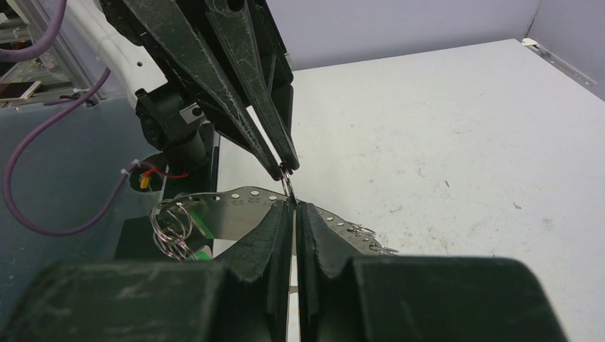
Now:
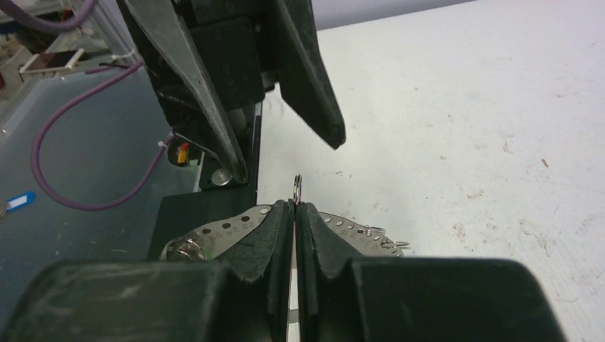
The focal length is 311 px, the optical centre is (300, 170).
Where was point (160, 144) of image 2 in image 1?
[122, 171]
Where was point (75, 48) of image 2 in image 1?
[30, 79]
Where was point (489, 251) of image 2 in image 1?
[405, 253]
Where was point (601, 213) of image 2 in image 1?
[484, 220]
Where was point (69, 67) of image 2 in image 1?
[24, 98]
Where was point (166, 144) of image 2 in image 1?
[129, 171]
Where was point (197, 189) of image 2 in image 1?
[159, 211]
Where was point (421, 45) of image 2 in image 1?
[356, 89]
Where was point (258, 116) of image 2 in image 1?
[216, 147]
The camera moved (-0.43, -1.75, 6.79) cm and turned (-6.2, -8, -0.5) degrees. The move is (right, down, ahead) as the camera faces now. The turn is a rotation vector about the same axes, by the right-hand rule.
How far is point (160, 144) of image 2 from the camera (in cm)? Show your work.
Match in image 1: (122, 171)
Lens distortion: small
Corrected for the turn = (122, 171) rotated by (6.2, 8, 0.5) degrees = (175, 137)
Disparity in x = 175 - 160 = 15 px
Pixels from centre = 175 - 300 = -125 px
Depth = (focal length * move right - pixels from centre * move ahead) / disparity = (311 * (-0.43) - (-125) * 6.79) / 15 = (-133.73 - (-848.75)) / 15 = 715.02 / 15 = 47.7 cm
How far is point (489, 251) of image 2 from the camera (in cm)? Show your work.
Match in image 1: (405, 253)
Lens distortion: small
Corrected for the turn = (405, 253) rotated by (6.2, 8, 0.5) degrees = (452, 223)
Disparity in x = 452 - 489 = -37 px
Pixels from centre = 452 - 300 = 152 px
Depth = (focal length * move right - pixels from centre * move ahead) / disparity = (311 * (-0.43) - 152 * 6.79) / (-37) = (-133.73 - 1032.08) / (-37) = -1165.81 / (-37) = 31.5 cm
